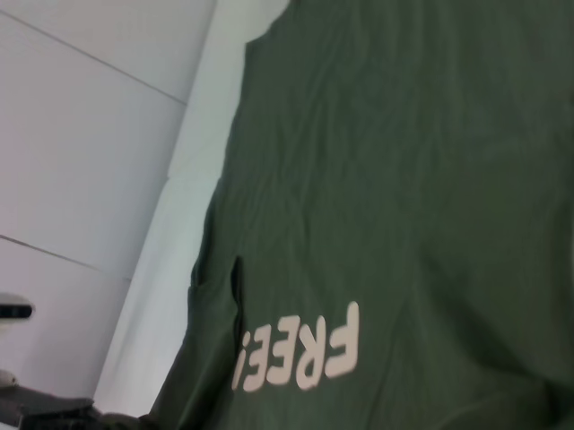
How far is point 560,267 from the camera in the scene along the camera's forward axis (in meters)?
0.251

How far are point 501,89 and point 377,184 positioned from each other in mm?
112

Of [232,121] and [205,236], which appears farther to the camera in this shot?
[232,121]

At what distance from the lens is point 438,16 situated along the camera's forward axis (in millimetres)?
417

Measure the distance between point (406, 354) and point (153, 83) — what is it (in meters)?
0.975

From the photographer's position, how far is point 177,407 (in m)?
0.545

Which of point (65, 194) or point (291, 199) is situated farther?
point (65, 194)

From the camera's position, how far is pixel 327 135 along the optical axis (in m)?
0.507

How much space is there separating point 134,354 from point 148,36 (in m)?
0.688

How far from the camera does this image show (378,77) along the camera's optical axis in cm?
46.3

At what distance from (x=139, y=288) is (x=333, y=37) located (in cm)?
56.1

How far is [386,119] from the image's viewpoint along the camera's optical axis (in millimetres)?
428

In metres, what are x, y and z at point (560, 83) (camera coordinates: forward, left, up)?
(0.291, -0.143, 0.071)

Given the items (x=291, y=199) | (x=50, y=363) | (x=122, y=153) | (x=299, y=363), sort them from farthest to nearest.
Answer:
(x=122, y=153) > (x=50, y=363) > (x=291, y=199) > (x=299, y=363)

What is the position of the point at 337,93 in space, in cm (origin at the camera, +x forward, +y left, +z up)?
(52.3, -4.4, 12.0)

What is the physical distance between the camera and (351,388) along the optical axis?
0.340m

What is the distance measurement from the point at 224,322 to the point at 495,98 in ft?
1.058

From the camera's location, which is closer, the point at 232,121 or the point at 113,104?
the point at 232,121

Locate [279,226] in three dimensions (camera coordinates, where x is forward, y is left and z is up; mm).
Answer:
(526, 12, -8)

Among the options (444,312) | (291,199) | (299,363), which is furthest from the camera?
(291,199)

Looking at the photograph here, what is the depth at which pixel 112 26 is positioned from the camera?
3.669 ft

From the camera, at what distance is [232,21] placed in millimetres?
1051

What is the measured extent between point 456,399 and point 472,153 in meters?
0.144
